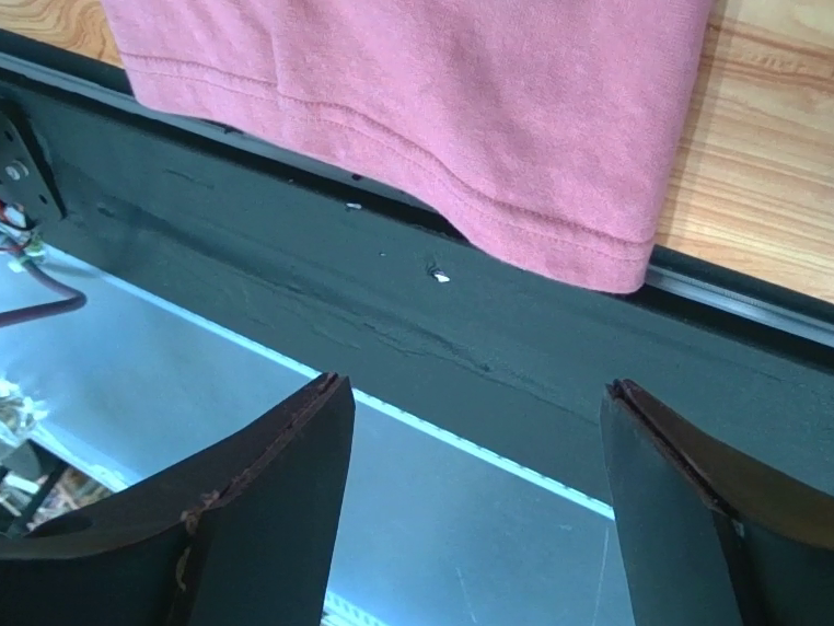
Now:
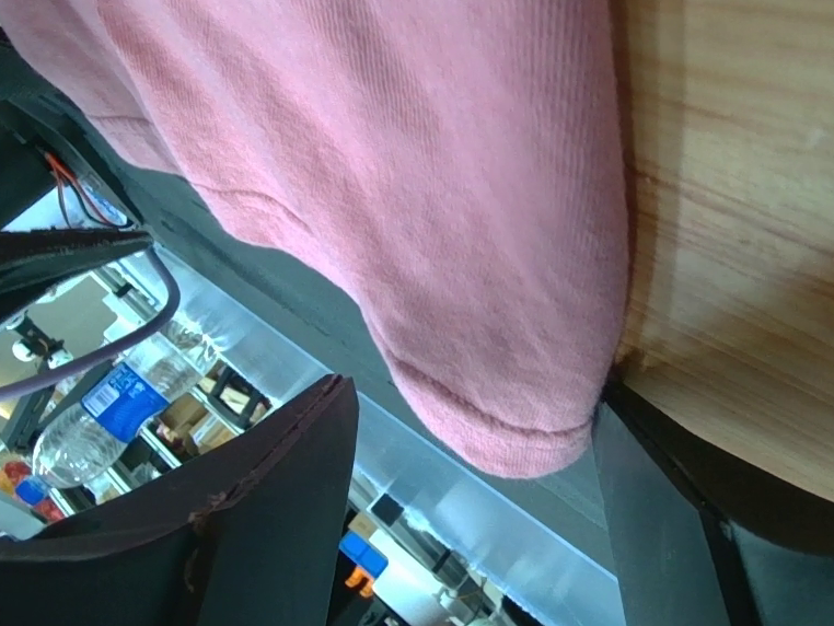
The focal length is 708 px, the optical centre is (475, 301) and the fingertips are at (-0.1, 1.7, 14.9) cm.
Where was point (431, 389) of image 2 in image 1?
[525, 217]
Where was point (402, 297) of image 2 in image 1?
[512, 142]
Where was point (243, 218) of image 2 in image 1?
[314, 131]
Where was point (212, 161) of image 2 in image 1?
[311, 74]
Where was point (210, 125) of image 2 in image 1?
[323, 41]
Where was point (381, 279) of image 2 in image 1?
[498, 130]
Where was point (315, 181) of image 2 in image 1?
[453, 60]
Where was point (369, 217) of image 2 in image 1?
[495, 83]
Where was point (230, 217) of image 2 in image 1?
[301, 130]
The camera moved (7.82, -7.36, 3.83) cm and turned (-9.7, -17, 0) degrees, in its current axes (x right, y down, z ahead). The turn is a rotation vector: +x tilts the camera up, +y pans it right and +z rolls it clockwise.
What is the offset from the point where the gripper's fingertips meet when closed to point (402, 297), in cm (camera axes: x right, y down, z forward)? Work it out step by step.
In image 1: (512, 142)
Lens distortion: small
Without the rotation = (512, 142) rotated by (9.7, 17, 0) degrees = (742, -6)
Shift in x = 742 - 402 = 340 px
Pixels from centre = 742 - 475 = 267 px
Depth = (focal length × move right - pixels from centre × move ahead) / shift = (708 × 7.82 - 267 × 3.83) / 340 = (5536.56 - 1022.61) / 340 = 4513.95 / 340 = 13.3 cm
Right of the camera = (x - centre x) × depth / focal length = (402 - 475) × 13.3 / 708 = -1.4 cm
Down from the camera = (y - centre y) × depth / focal length = (297 - 301) × 13.3 / 708 = -0.1 cm
Offset = (right, down, depth) - fingertips = (-1.4, -0.1, 13.3) - (-0.1, 1.7, 14.9) = (-1.3, -1.8, -1.6) cm
Between the fingers? no
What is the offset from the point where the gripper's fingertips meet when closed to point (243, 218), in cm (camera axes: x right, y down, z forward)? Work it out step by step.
In image 1: (314, 131)
Lens distortion: small
Without the rotation = (314, 131) rotated by (9.7, 17, 0) degrees = (524, 2)
Shift in x = 524 - 243 = 281 px
Pixels from centre = 524 - 475 = 49 px
Depth = (focal length × move right - pixels from centre × move ahead) / shift = (708 × 7.82 - 49 × 3.83) / 281 = (5536.56 - 187.67) / 281 = 5348.89 / 281 = 19.0 cm
Right of the camera = (x - centre x) × depth / focal length = (243 - 475) × 19.0 / 708 = -6.2 cm
Down from the camera = (y - centre y) × depth / focal length = (218 - 301) × 19.0 / 708 = -2.2 cm
Offset = (right, down, depth) - fingertips = (-6.2, -2.2, 19.0) - (-0.1, 1.7, 14.9) = (-6.1, -3.9, 4.1) cm
Between the fingers? no
